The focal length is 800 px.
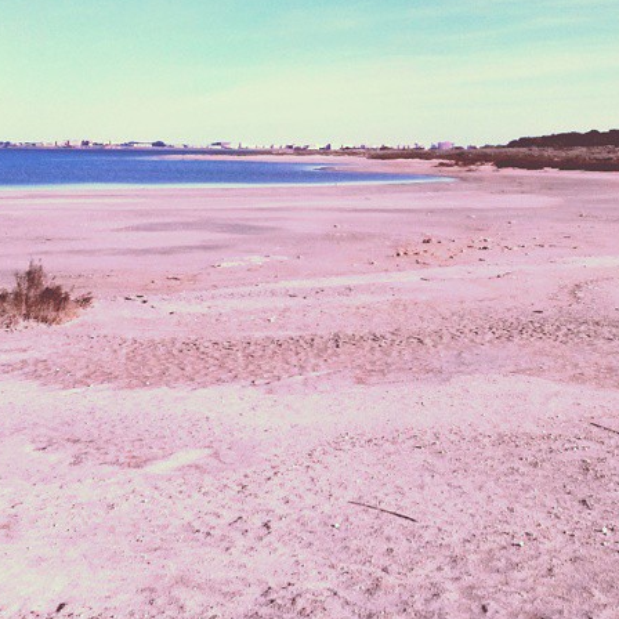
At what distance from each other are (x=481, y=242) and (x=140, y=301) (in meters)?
10.9

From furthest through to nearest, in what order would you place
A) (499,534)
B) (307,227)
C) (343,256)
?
(307,227)
(343,256)
(499,534)

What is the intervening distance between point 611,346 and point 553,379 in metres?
1.85

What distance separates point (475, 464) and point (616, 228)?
66.4 feet

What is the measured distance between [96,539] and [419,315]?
25.3 feet

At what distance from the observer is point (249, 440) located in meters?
6.99

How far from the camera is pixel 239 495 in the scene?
5843 millimetres

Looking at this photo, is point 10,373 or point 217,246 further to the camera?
point 217,246

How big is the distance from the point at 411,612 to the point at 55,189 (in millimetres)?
42832

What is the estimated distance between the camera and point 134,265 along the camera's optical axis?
17586mm

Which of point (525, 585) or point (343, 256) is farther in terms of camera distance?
point (343, 256)

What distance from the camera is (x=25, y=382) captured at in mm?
8768

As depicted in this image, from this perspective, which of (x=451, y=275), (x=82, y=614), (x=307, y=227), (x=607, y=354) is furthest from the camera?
(x=307, y=227)

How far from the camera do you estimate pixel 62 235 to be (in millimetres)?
22682

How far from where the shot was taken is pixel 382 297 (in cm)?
1362

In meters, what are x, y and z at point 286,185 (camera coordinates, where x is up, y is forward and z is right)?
(7.79, 50.15, -1.43)

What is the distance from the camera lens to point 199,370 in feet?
30.3

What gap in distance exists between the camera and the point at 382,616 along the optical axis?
4265mm

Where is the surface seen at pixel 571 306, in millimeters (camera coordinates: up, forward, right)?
(56, 12706, 4208)

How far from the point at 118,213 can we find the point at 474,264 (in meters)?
16.1

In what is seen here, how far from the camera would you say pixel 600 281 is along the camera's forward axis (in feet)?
49.1

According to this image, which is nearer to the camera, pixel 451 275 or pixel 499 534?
pixel 499 534

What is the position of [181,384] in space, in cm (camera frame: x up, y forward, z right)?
(-81, 871, -138)
